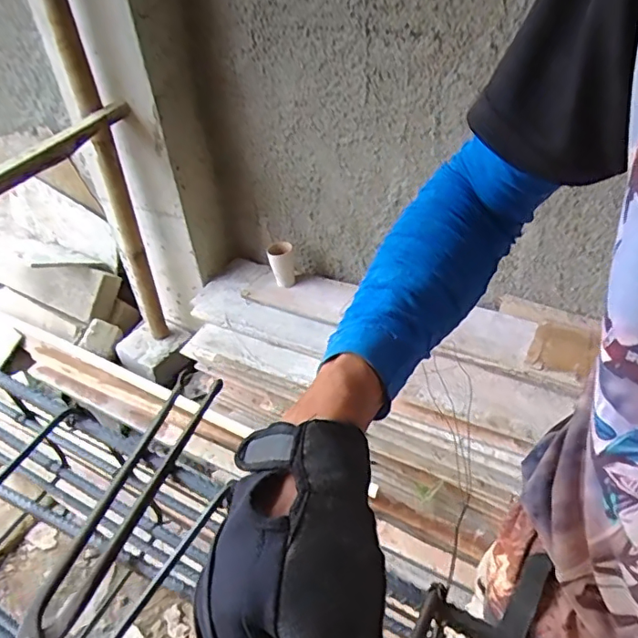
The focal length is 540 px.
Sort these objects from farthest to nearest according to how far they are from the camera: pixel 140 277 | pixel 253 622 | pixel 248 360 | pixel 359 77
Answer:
pixel 140 277, pixel 248 360, pixel 359 77, pixel 253 622

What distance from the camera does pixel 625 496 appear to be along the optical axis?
10.81 inches

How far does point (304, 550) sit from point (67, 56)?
1679 millimetres

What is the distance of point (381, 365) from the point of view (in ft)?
1.031

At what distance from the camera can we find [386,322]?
32.3cm

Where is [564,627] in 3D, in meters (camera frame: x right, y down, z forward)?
(0.164, 0.205, 0.362)

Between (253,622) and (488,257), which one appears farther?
(488,257)

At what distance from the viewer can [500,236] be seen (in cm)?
38.5

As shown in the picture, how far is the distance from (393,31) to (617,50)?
107.2 centimetres

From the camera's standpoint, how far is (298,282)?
5.498ft

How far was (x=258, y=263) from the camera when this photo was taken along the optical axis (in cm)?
180.2

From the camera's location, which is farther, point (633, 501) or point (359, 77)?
point (359, 77)

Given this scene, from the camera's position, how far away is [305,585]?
22.2 cm

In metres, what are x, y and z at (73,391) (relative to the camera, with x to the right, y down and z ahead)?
(-0.848, 0.250, 1.878)

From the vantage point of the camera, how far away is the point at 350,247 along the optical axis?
1594 millimetres

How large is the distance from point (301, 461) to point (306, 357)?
121.3 cm

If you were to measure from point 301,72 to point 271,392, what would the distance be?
2.830ft

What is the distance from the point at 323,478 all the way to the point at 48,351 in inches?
76.48

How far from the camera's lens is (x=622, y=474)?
0.896 ft

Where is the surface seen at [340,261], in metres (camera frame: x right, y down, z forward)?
(0.065, -0.175, 1.644)

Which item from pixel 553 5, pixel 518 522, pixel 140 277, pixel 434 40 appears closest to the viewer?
pixel 553 5

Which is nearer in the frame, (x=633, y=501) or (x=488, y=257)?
(x=633, y=501)

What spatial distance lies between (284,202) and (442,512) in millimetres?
956
